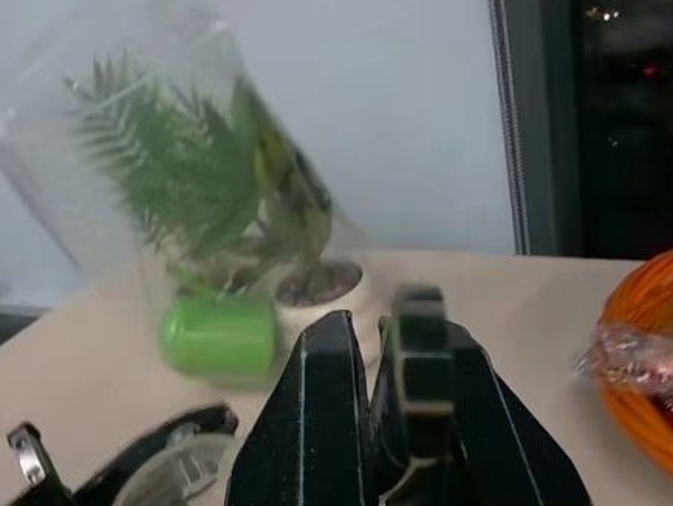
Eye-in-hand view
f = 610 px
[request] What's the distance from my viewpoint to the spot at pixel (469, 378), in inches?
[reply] 3.0
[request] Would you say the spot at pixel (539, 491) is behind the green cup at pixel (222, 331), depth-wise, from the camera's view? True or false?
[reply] False
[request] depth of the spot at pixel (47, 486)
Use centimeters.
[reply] 25.1
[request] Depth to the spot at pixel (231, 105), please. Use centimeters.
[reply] 39.2
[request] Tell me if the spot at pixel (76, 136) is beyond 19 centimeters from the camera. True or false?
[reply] True
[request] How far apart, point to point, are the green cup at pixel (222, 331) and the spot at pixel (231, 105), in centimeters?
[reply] 17.3
